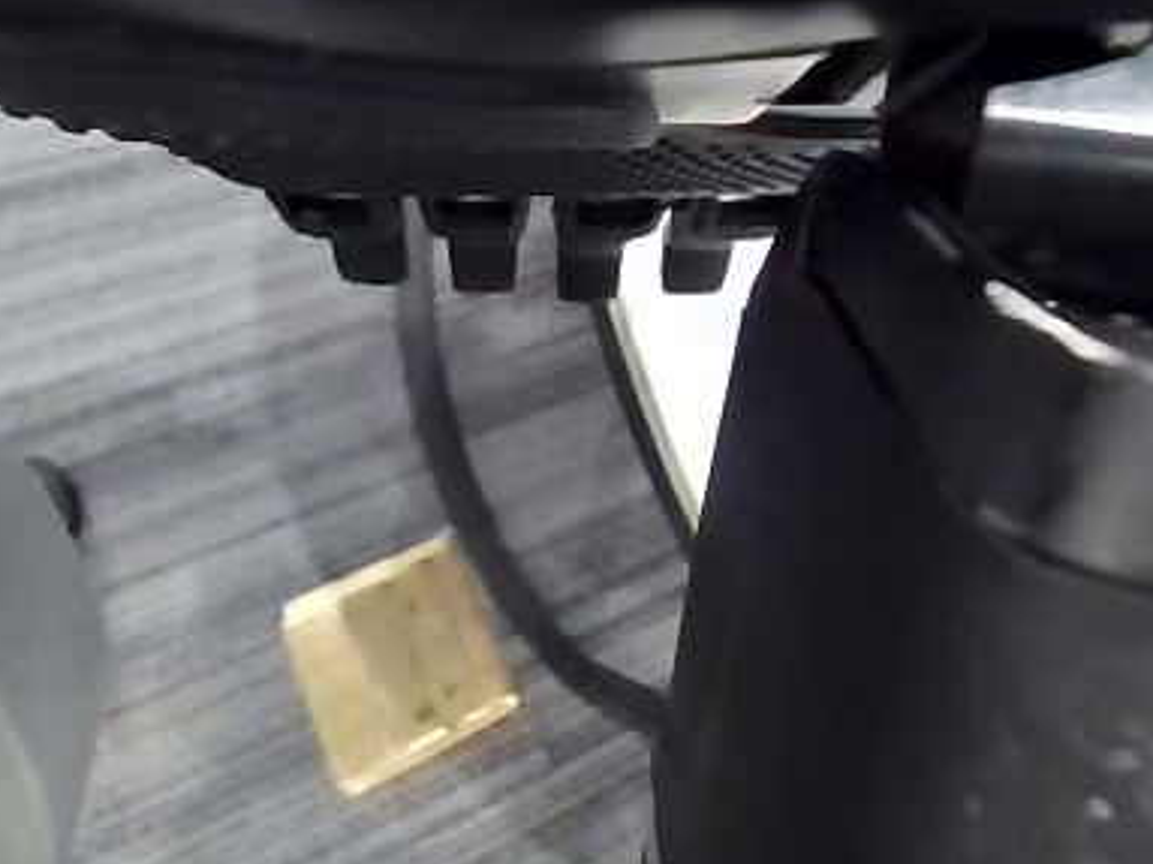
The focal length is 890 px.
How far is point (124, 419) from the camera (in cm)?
56.1
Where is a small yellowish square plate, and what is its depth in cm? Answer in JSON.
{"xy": [395, 651], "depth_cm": 58.2}
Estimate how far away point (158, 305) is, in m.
0.58
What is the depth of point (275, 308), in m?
0.59
